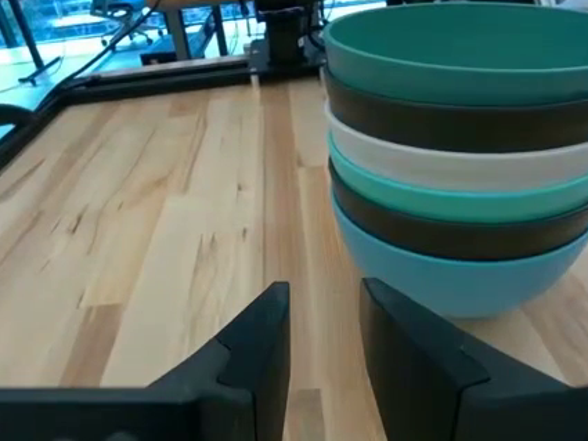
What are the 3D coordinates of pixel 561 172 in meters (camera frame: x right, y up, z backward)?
(0.110, 0.020, -0.186)

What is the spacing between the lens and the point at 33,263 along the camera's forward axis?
0.369m

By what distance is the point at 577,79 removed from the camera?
16.7 centimetres

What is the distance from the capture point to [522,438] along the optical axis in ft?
0.151

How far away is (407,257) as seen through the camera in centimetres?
22.1

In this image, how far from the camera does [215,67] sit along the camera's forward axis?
29.75 inches

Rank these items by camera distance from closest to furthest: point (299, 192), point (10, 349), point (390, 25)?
point (390, 25), point (10, 349), point (299, 192)

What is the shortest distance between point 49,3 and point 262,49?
15.648ft

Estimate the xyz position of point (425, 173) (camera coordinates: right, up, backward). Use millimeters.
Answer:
(56, 20, -194)

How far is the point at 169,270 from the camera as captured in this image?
347 millimetres

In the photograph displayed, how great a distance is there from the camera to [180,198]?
17.18 inches

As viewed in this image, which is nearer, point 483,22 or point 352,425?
point 352,425

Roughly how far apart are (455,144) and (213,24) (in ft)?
9.692

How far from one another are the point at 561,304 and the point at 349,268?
0.137 metres

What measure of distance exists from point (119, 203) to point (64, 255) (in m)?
0.082

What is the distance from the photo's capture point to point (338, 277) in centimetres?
32.5

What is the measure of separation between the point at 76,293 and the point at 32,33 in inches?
207.55

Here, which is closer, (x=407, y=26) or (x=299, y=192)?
(x=407, y=26)

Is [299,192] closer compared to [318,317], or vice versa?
[318,317]

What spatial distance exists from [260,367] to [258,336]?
0.011 metres

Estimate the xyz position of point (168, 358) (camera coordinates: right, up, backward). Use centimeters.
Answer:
(-7.9, -8.6, -27.6)

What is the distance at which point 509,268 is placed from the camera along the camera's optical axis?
0.209 m

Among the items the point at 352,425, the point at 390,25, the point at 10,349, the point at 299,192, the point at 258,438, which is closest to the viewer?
the point at 258,438
